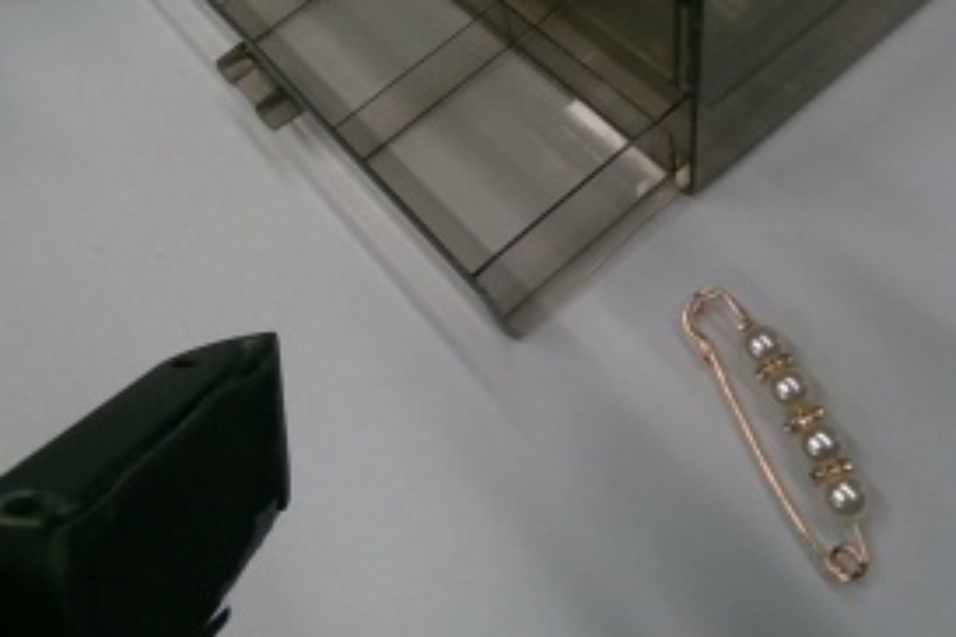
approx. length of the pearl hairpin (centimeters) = 7.7
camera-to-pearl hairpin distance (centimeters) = 17.8
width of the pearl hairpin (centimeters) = 1.9
